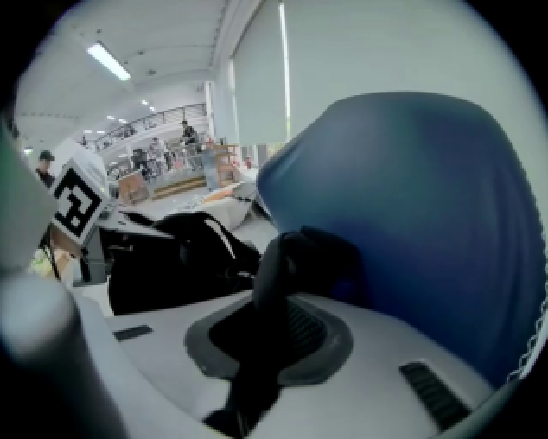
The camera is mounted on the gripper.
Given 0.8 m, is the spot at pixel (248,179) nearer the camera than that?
No

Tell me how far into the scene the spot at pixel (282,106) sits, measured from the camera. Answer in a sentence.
The camera is separated from the spot at pixel (282,106) by 0.84 m.

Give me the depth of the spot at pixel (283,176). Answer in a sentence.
In this image, the depth of the spot at pixel (283,176) is roughly 0.26 m.

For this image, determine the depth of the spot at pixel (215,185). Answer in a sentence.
The spot at pixel (215,185) has a depth from the camera of 2.38 m.

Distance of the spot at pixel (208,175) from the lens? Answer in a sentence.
The scene depth at the spot at pixel (208,175) is 2.29 m.

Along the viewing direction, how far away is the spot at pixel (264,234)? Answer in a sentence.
The distance between the camera and the spot at pixel (264,234) comes out to 1.17 m.

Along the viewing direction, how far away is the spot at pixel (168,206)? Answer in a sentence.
From where the picture was taken, the spot at pixel (168,206) is about 2.04 m away.

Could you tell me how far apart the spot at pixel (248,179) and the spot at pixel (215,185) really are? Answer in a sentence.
Measured in 3D, the distance from the spot at pixel (248,179) to the spot at pixel (215,185) is 1.21 m.

